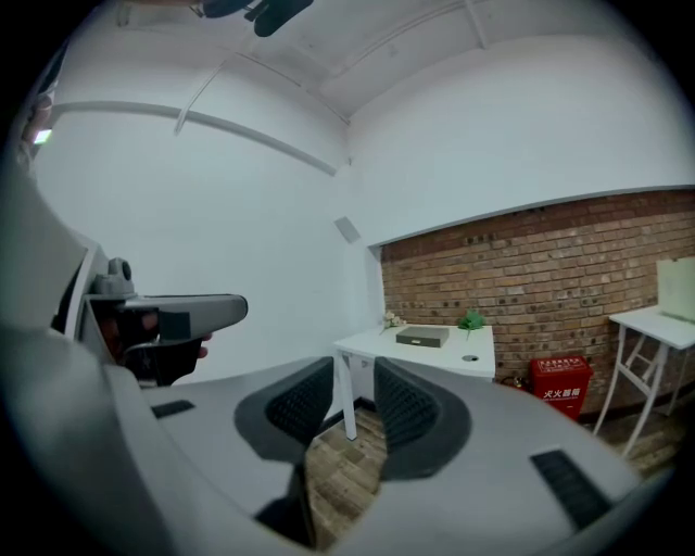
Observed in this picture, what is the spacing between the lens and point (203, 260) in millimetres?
637

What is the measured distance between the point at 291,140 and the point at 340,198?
2.003 feet

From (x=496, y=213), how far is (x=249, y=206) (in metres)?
1.44

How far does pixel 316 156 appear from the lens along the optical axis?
1.17m

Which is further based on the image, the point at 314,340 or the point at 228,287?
the point at 314,340

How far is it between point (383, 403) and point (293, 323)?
0.98 m

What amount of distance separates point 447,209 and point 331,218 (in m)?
0.87

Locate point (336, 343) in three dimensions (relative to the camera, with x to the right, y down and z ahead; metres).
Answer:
(-0.111, 0.430, 0.985)

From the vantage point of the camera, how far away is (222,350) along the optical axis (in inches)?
25.23

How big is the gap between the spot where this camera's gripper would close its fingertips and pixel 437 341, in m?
0.73

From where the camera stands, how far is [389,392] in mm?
81

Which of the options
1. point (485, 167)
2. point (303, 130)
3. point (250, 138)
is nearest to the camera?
point (485, 167)

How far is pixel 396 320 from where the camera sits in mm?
1167

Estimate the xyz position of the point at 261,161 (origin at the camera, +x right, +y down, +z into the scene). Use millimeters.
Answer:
(-629, -779, 888)

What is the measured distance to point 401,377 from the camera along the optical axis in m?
0.07

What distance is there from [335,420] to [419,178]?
6.334ft

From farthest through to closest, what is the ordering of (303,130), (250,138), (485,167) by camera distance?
(303,130) → (250,138) → (485,167)

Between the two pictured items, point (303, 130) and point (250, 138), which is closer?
point (250, 138)

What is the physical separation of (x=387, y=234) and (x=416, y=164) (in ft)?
1.87

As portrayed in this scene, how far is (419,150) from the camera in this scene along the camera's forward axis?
3.252 ft

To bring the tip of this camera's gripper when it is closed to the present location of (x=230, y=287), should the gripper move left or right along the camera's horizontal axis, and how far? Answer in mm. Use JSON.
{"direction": "left", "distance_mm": 625}

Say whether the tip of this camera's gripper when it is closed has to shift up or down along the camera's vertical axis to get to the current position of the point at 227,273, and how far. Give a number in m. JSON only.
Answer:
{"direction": "up", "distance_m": 0.067}

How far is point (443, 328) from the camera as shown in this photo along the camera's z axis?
0.80 m

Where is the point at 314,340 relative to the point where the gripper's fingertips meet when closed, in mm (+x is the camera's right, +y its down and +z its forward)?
(-257, 382, 930)

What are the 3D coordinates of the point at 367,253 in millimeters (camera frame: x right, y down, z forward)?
(115, -184, 1334)

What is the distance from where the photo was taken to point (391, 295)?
133.9 centimetres
